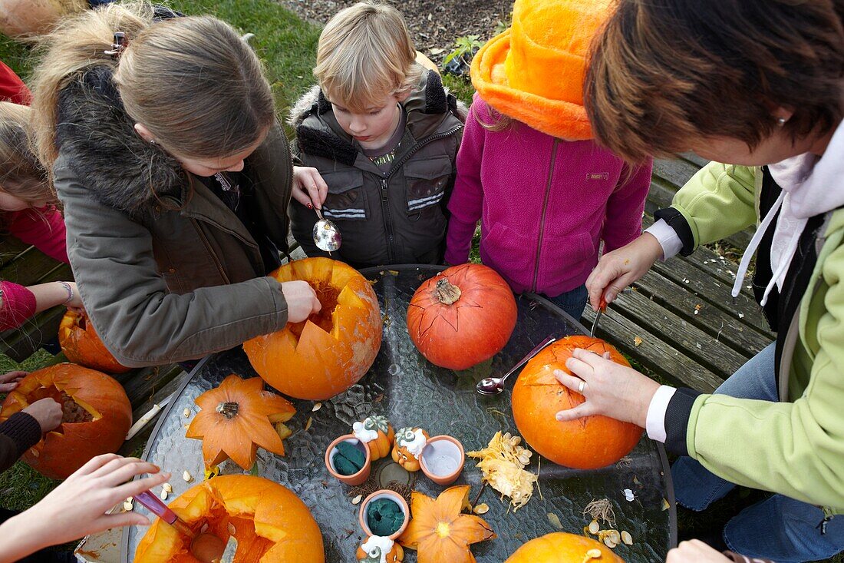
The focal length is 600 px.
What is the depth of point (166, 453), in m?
1.10
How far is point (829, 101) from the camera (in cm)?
65.1
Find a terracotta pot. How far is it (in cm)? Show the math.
Position in the image: (390, 497)
Edges: (357, 512), (410, 510)
Size in pixels = sqrt((410 - 357)^2 + (512 - 510)^2) = 53 px
Physical size: about 8.3 cm
Depth = focal length * physical size / size in pixels = 600 * 8.3 / 53 = 94.0 cm
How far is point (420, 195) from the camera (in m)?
1.41
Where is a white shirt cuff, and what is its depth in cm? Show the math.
Position in the image: (658, 413)
Edges: (651, 438), (665, 386)
Size in pixels = sqrt((665 - 651)^2 + (438 - 386)^2) = 54 px
Physical size: about 7.9 cm
Depth = focal length * physical size / size in pixels = 600 * 7.9 / 54 = 87.8 cm
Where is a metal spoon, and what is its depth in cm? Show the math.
Position in the image: (499, 381)
Edges: (480, 393), (555, 337)
Size in pixels = sqrt((555 - 480)^2 + (393 - 337)^2) = 94 px
Physical size: about 17.5 cm
Depth = focal length * physical size / size in pixels = 600 * 17.5 / 94 = 111.7 cm
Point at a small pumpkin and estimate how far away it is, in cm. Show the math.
Position in the image: (322, 334)
Edges: (288, 395), (356, 271)
Size in pixels = sqrt((356 - 288)^2 + (395 - 271)^2) = 141 px
Physical size: about 25.5 cm
Depth = focal length * physical size / size in pixels = 600 * 25.5 / 141 = 108.5 cm
